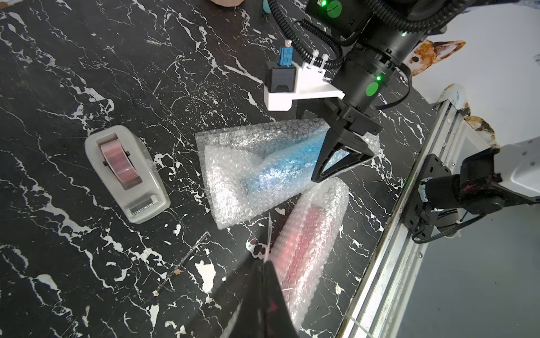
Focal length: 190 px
the point at (209,169) vs the metal rail at pixel (388,249) nearer: the point at (209,169)
lens-to-point at (431,200) distance: 0.397 metres
further back: the grey tape dispenser at pixel (127,172) or the point at (146,140): the point at (146,140)
the point at (281,53) range from camera: 0.190 metres
